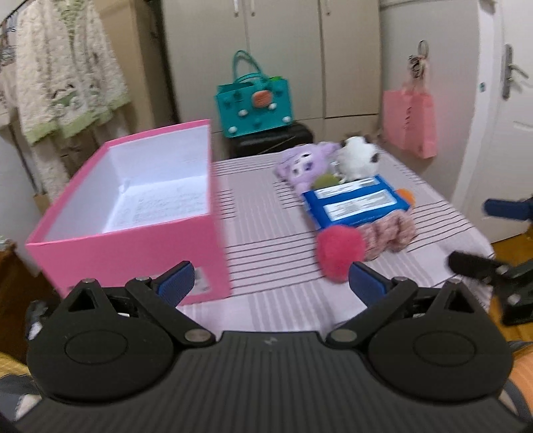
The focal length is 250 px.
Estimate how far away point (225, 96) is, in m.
0.881
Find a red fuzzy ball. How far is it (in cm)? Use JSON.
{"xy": [341, 245], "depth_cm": 24.5}
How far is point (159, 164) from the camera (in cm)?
42.9
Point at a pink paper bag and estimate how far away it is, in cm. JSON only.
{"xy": [408, 110], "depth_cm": 90.9}
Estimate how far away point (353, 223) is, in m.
0.277
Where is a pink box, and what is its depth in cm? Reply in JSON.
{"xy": [137, 211], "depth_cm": 38.2}
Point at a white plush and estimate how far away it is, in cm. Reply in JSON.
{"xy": [358, 157], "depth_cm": 38.4}
